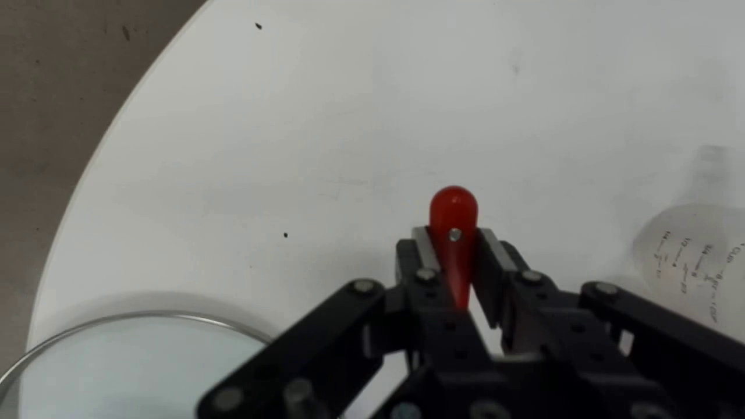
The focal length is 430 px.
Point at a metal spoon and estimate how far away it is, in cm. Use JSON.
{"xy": [453, 212], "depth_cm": 15.7}
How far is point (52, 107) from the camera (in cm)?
91.7
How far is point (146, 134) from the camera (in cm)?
23.5
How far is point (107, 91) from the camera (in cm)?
92.7
